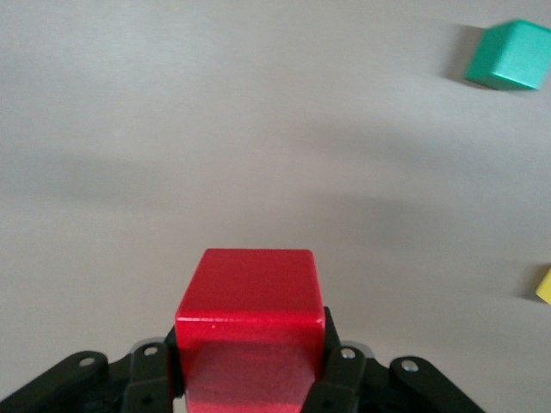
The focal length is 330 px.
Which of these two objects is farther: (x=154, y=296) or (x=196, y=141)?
(x=154, y=296)

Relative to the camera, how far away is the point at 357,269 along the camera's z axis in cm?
42.9

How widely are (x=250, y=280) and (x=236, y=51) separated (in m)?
0.283

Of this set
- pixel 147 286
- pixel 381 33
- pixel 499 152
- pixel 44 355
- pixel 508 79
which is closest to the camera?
pixel 508 79

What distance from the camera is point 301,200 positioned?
39.5cm

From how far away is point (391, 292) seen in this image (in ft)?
1.452

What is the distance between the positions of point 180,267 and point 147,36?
262mm

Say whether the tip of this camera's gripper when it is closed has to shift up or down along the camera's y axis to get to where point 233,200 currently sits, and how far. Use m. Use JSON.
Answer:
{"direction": "up", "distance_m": 0.073}

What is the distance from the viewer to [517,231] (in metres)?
0.416

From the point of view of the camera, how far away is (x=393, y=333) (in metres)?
0.465

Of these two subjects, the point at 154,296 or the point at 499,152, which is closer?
the point at 499,152

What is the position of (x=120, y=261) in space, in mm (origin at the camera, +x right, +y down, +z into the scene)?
(-198, 64, 417)

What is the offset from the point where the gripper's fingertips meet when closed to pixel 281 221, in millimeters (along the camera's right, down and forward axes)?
(15, -49, 239)

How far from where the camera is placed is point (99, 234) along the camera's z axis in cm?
40.4

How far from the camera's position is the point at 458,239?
1.371 feet

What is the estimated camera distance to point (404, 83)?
35.2 centimetres

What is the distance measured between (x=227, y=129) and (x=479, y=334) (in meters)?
0.444

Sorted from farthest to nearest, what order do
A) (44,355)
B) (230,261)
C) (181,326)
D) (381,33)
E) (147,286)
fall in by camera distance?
1. (44,355)
2. (147,286)
3. (381,33)
4. (230,261)
5. (181,326)

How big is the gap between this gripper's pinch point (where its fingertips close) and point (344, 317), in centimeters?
31.8

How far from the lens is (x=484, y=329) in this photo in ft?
1.531

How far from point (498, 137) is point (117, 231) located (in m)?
0.458

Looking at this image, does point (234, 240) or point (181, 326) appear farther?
point (234, 240)

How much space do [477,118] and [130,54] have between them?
0.376 metres

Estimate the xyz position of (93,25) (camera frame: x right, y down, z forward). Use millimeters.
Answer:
(-183, -183, 327)

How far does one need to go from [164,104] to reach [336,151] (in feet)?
0.637

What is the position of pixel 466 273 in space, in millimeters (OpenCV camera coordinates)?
(247, 83, 435)

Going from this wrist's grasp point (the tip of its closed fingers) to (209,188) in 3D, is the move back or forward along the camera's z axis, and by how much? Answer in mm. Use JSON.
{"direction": "forward", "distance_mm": 223}
